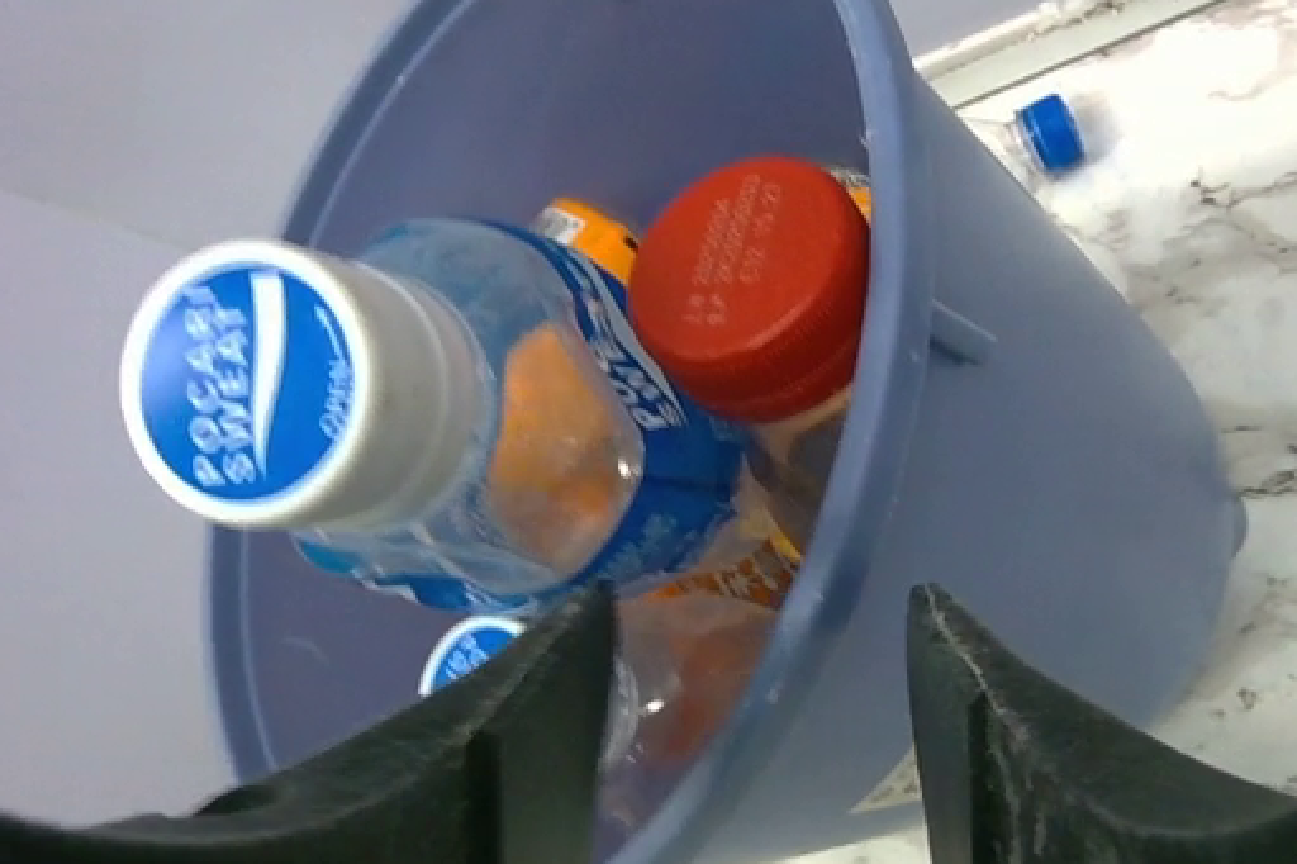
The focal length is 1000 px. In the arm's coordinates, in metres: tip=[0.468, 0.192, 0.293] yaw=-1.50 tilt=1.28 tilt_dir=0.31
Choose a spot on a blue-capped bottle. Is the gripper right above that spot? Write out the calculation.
Blue-capped bottle: at (439, 406)
Where the gripper would land: (759, 608)
Error right in the picture ~ 0.004 m
Error up in the picture ~ 0.014 m
Picture right, in the arm's axes = (cos(yaw), sin(yaw)) = (cos(-1.50), sin(-1.50)) = (0.071, -0.997)
Picture up, in the arm's axes = (-sin(yaw), cos(yaw)) = (0.997, 0.071)
Move = error right * picture right + error up * picture up = 0.004 * (0.071, -0.997) + 0.014 * (0.997, 0.071) = (0.014, -0.003) m
Target = tip + move = (0.468, 0.192) + (0.014, -0.003) = (0.482, 0.189) m
Distance to move = sqrt(0.014**2 + (-0.003)**2) = 0.014 m
Lined up (within 0.02 m)? 0.014 < 0.02, so yes
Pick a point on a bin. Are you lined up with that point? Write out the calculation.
Bin: at (647, 26)
Where the gripper would land: (759, 608)
Error right in the picture ~ -0.066 m
Error up in the picture ~ 0.170 m
Picture right, in the arm's axes = (cos(yaw), sin(yaw)) = (cos(-1.50), sin(-1.50)) = (0.071, -0.997)
Picture up, in the arm's axes = (-sin(yaw), cos(yaw)) = (0.997, 0.071)
Move = error right * picture right + error up * picture up = -0.066 * (0.071, -0.997) + 0.170 * (0.997, 0.071) = (0.165, 0.078) m
Target = tip + move = (0.468, 0.192) + (0.165, 0.078) = (0.633, 0.270) m
Distance to move = sqrt(0.165**2 + 0.078**2) = 0.183 m
Lined up (within 0.02 m)? 0.183 >= 0.02, so no
